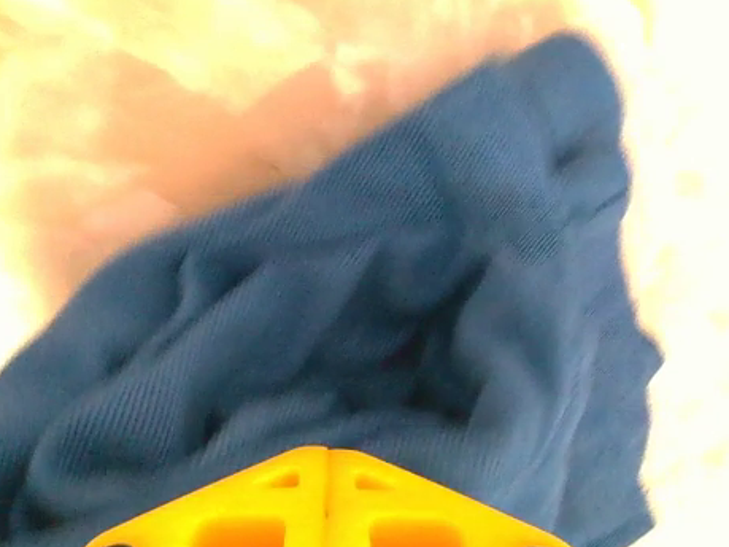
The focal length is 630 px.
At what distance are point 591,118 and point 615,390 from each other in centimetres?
12.7

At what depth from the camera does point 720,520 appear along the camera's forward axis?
15.09 inches

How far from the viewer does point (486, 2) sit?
193mm

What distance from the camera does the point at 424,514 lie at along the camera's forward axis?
0.243 ft

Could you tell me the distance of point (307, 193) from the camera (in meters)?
0.17

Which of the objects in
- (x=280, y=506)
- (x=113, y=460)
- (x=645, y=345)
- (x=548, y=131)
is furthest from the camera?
(x=645, y=345)

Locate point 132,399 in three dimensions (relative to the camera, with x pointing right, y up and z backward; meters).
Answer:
(-0.051, -0.028, -0.136)

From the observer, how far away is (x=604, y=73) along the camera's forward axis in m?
0.21

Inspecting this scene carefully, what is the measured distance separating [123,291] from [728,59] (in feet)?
0.83

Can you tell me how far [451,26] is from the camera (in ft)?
0.62

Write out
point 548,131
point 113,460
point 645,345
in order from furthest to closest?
point 645,345
point 548,131
point 113,460

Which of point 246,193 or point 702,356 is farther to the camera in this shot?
point 702,356

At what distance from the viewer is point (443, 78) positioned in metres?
0.19

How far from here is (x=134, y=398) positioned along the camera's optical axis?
5.37 inches

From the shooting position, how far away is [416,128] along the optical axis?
17.2 cm

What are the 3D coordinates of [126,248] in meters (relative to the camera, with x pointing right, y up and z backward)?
(-0.061, 0.006, -0.156)

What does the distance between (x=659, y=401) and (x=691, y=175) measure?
11.0cm

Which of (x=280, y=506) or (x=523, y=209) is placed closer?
(x=280, y=506)

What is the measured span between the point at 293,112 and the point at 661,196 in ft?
0.56

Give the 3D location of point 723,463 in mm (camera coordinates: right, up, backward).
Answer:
(201, -106, -365)

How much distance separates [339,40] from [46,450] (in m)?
0.13

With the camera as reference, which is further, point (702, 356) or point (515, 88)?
point (702, 356)

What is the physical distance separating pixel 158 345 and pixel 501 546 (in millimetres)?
106
